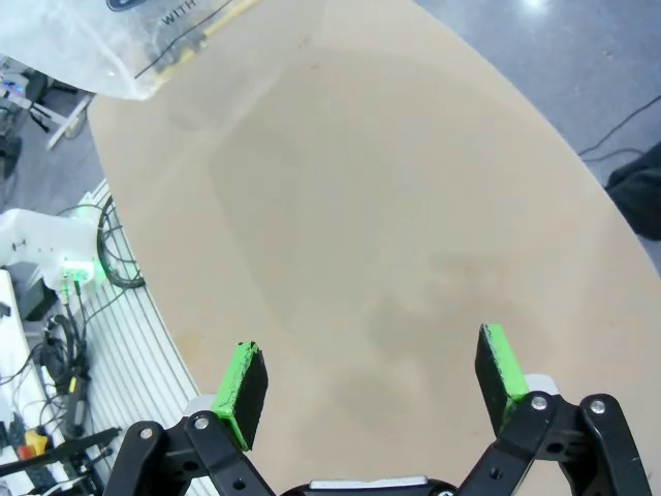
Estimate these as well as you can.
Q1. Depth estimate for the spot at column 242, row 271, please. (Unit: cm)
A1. 50 cm.

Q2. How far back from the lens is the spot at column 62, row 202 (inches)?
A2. Roughly 61 in from the viewpoint.

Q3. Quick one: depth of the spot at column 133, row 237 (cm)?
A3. 56 cm, roughly.

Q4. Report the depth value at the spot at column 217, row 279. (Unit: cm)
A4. 51 cm or so.

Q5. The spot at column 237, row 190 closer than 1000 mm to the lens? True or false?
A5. true

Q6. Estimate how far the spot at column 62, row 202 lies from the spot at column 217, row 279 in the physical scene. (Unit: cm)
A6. I'd say 164 cm.

